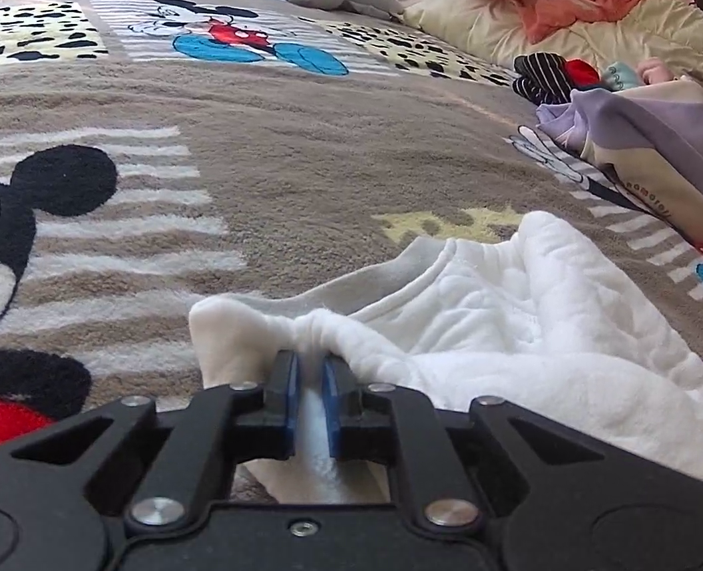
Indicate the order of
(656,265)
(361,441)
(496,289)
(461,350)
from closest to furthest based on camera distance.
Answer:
(361,441) < (461,350) < (496,289) < (656,265)

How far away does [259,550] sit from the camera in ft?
0.18

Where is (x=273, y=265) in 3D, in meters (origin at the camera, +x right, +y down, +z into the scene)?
(-0.033, -0.008, 0.207)

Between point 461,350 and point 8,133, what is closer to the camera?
point 461,350

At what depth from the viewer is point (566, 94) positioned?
1.821ft

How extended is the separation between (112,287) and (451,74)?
22.96 inches

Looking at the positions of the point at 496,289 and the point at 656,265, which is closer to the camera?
the point at 496,289

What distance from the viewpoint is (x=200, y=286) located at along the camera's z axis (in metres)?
0.18

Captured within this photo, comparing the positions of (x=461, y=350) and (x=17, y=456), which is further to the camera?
(x=461, y=350)

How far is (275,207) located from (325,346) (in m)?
0.12

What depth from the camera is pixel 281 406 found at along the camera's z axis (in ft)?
0.35

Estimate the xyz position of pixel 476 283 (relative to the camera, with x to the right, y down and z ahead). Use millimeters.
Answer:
(52, 0, 203)

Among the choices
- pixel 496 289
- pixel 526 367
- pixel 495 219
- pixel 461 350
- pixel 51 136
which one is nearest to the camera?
pixel 526 367

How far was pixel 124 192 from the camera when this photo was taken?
0.21 meters

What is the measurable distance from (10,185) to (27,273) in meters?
0.07

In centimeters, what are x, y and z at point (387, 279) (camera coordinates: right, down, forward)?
(1.5, -0.3, 20.4)

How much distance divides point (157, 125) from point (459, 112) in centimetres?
30.9

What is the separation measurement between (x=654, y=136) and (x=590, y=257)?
0.34 m

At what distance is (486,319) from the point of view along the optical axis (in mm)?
188

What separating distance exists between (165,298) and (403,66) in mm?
515

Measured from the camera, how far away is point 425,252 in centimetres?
22.2

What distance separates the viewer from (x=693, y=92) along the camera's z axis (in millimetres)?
447

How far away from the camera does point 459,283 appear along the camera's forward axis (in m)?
0.20
